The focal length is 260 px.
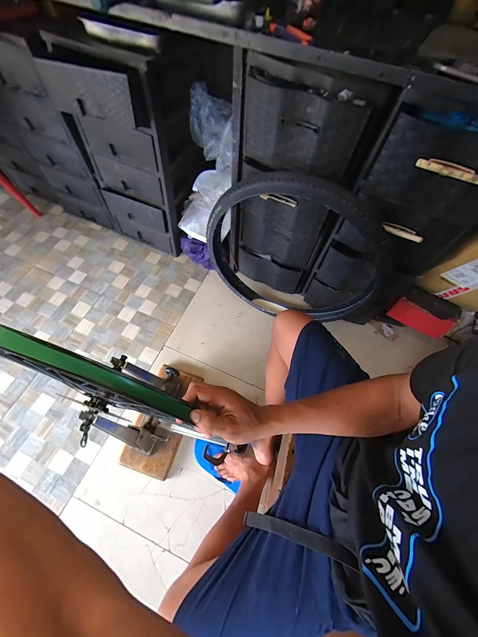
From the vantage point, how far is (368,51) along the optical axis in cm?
59.2

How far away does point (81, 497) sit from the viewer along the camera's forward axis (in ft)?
2.97

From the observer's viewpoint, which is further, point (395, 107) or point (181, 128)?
point (181, 128)

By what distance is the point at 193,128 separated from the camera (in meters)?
1.01

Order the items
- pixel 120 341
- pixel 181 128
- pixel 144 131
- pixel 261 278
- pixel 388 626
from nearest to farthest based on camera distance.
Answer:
1. pixel 388 626
2. pixel 144 131
3. pixel 181 128
4. pixel 120 341
5. pixel 261 278

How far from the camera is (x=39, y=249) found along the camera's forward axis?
1372mm

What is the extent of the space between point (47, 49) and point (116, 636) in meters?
1.29

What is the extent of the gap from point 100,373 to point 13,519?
5.42 inches

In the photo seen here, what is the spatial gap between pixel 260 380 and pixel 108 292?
2.733 ft

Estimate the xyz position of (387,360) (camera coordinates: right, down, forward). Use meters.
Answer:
(0.656, 0.184, 1.167)

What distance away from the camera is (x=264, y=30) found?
2.042ft

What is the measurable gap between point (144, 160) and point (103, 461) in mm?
1103

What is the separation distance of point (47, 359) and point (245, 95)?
0.76 metres

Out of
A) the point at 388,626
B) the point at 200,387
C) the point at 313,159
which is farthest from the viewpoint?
the point at 313,159

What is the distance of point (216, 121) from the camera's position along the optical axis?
97.9 cm

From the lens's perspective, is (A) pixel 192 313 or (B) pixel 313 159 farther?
(A) pixel 192 313

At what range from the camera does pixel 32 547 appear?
194 millimetres

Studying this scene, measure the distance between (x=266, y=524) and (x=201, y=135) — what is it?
1.23m

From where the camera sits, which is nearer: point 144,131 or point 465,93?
point 465,93

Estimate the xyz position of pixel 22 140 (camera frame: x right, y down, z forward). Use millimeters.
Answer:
(-939, -773, 1145)

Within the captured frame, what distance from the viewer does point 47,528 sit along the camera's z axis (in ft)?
0.70

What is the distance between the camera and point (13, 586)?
0.566ft

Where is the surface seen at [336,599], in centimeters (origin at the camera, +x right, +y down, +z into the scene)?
(15.2, 43.7, 41.0)
